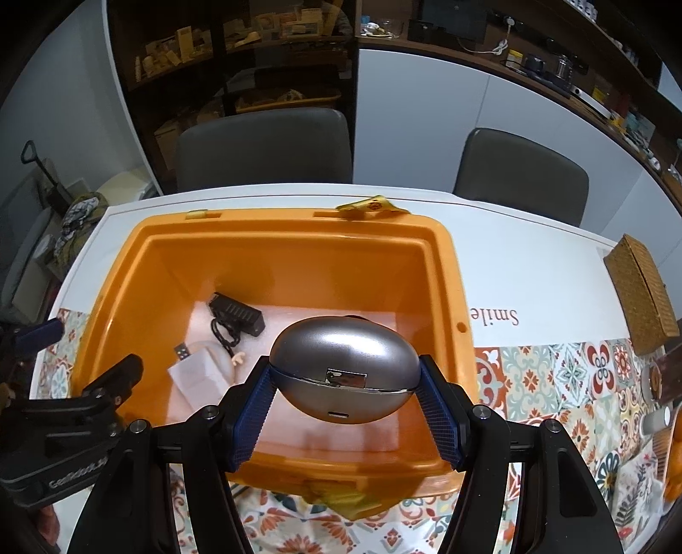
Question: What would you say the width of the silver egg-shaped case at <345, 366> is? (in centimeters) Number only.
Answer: 6.3

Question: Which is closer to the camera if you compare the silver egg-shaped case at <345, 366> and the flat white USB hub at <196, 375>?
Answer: silver egg-shaped case

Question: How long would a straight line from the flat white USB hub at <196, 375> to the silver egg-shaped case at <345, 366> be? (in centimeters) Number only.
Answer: 18.4

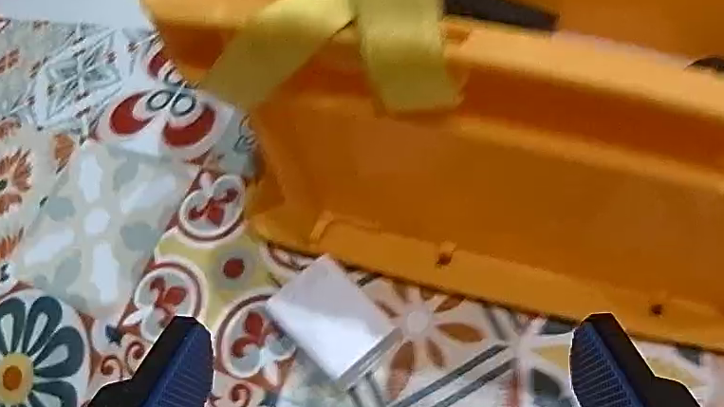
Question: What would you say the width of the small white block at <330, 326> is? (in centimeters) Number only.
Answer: 3.5

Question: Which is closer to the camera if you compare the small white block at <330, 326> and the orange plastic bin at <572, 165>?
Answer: orange plastic bin

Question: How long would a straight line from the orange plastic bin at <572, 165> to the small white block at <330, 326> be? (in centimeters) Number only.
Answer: 12.0

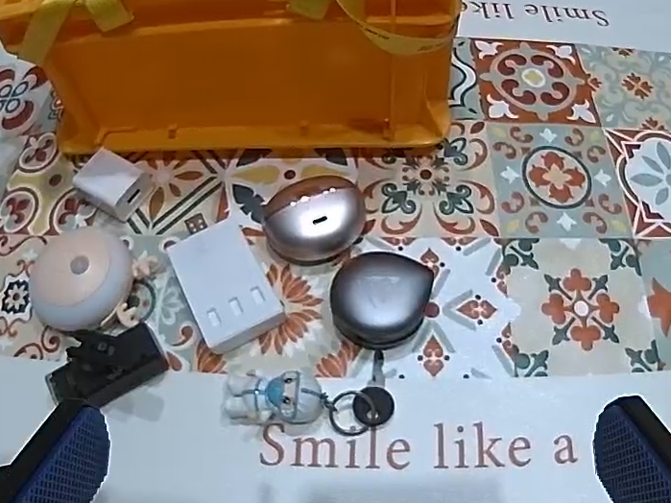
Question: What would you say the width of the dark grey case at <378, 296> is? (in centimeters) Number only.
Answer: 5.4

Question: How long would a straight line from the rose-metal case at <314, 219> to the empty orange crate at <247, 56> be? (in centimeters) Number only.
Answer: 10.6

